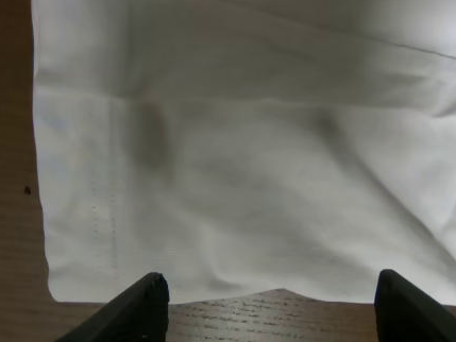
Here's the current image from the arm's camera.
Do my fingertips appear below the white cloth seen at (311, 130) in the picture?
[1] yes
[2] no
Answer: [1] yes
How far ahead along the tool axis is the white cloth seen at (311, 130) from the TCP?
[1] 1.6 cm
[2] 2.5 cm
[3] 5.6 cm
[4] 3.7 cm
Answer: [3] 5.6 cm
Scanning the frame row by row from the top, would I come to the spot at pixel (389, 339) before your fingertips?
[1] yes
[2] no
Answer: [2] no
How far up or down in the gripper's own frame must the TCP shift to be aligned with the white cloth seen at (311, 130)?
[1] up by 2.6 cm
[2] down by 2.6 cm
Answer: [1] up by 2.6 cm
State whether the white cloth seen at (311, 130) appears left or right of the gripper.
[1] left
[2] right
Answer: [2] right
